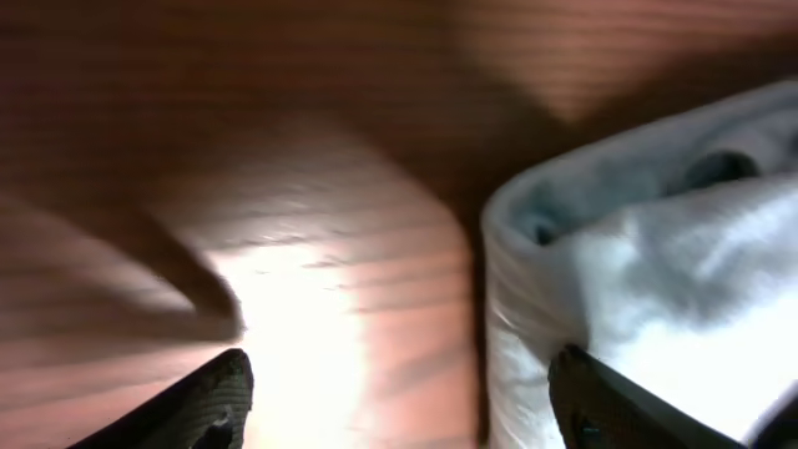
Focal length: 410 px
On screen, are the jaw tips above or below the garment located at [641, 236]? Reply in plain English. In the photo, the jaw tips are below the garment located at [641, 236].
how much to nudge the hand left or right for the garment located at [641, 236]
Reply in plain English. 0.064 m right or so.
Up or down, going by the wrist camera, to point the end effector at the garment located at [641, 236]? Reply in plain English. Go up to aim at the garment located at [641, 236].
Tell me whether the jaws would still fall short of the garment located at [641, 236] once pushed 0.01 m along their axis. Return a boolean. True
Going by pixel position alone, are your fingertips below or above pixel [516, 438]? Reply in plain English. The fingertips appear above pixel [516, 438] in the frame.
